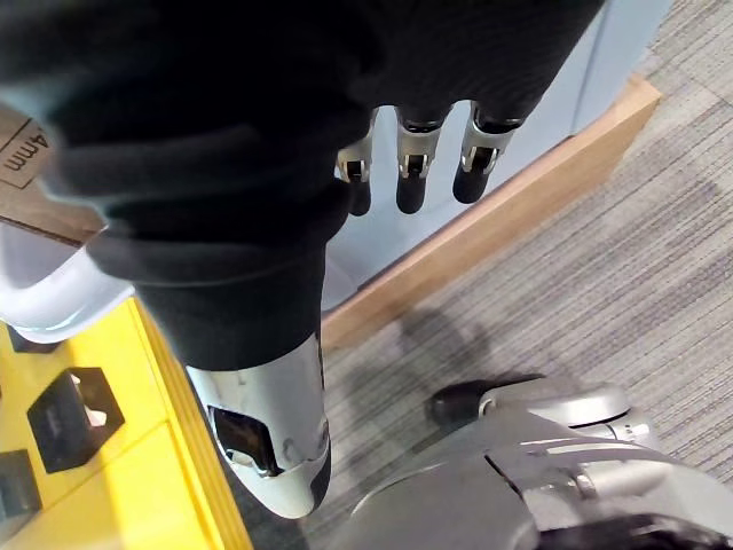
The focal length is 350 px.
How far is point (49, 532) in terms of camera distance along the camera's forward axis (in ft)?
1.652

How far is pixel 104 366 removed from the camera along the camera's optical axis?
0.537 metres

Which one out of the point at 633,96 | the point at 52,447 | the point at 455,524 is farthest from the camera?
the point at 52,447

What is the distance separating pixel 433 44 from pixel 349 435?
64.5 cm

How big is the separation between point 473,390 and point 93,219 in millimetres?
555

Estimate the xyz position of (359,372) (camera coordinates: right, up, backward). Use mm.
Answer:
(5, -155, -639)

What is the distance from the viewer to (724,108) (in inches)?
21.46

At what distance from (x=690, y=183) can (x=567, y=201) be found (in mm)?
183

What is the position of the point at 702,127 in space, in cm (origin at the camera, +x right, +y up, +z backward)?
(55.5, 25.7, -55.0)

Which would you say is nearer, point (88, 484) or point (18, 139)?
point (18, 139)

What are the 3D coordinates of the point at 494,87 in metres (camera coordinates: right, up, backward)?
(0.027, 0.039, -0.069)

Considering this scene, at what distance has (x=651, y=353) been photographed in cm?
51.1

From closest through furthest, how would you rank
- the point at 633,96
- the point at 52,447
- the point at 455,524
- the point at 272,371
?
the point at 272,371, the point at 455,524, the point at 633,96, the point at 52,447

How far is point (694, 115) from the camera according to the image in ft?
1.828

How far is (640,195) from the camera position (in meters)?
0.557

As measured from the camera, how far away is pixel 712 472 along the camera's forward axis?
0.460 m

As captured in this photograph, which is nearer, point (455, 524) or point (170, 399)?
point (455, 524)

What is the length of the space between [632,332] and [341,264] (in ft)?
1.541

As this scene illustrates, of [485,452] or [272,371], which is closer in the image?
[272,371]

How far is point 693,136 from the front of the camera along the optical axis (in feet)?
1.810

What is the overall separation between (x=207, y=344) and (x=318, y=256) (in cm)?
2.7

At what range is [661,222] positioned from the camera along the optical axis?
0.541 meters

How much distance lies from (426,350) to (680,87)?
609 millimetres
